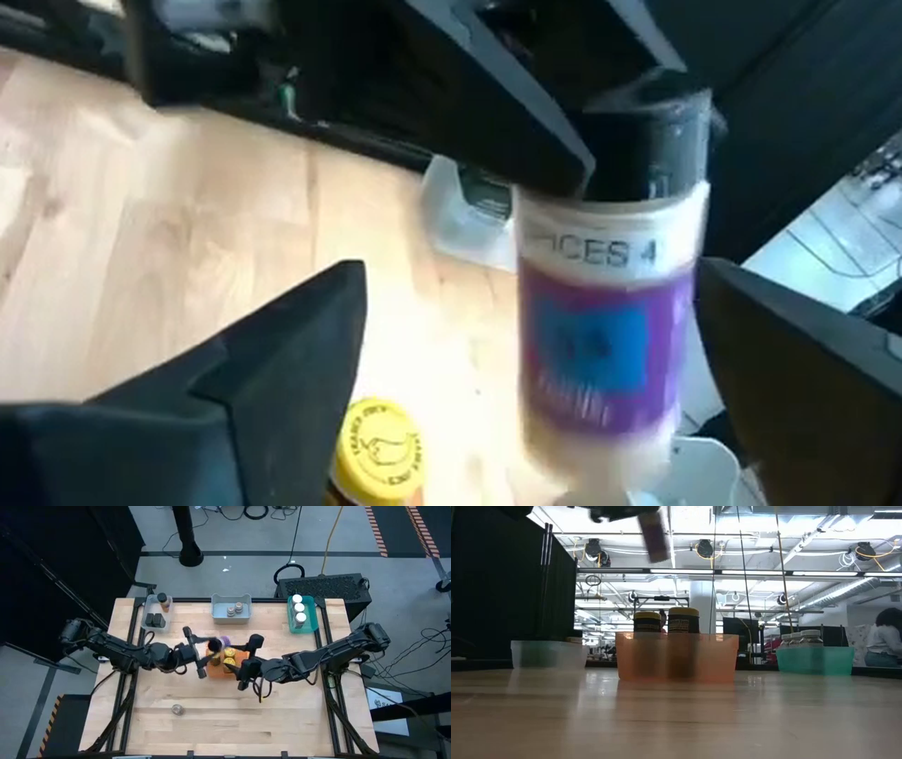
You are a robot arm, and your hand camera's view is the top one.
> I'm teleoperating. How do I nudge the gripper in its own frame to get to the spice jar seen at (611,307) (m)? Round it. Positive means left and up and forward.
-0.02, -0.02, +0.02
